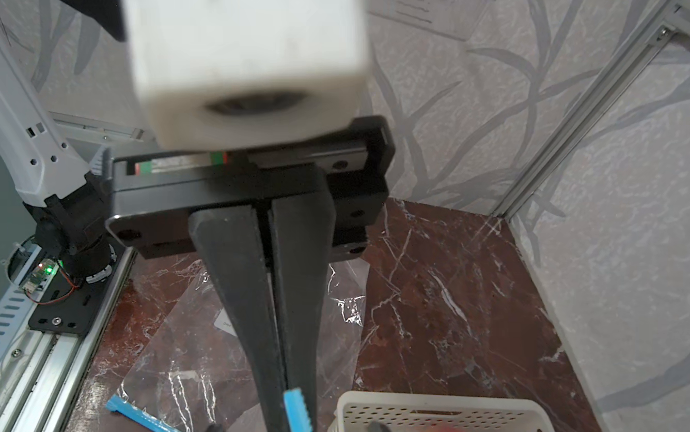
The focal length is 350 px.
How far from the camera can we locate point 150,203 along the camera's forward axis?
0.101m

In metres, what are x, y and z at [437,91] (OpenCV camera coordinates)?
(0.159, -0.207, 0.673)

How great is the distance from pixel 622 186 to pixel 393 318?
417 millimetres

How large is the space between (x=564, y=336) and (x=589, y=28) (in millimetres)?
463

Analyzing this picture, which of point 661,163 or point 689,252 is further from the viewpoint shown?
point 661,163

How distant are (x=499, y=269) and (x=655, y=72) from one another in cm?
35.6

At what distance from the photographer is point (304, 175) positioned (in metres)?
0.116

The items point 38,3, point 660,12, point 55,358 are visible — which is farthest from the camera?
point 660,12

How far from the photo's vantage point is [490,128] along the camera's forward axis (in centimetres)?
72.8

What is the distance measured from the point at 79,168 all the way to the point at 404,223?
549 millimetres

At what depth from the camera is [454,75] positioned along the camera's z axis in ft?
2.155

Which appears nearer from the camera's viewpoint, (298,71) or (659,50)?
(298,71)

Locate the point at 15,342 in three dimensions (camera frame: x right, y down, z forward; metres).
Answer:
(-0.400, 0.143, 0.359)

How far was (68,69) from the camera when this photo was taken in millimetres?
584

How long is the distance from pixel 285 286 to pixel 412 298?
519 millimetres

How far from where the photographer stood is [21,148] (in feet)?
0.992

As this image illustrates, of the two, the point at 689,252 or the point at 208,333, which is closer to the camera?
the point at 208,333

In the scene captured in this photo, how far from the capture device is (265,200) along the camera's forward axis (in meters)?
0.110

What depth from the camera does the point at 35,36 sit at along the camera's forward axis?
547mm

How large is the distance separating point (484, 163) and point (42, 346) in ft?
2.665

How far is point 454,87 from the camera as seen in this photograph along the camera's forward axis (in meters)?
0.672

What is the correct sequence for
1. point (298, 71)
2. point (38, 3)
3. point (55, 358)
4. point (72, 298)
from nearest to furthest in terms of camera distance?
point (298, 71) → point (55, 358) → point (72, 298) → point (38, 3)

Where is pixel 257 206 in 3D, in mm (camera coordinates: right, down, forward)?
(-29, -3, 111)
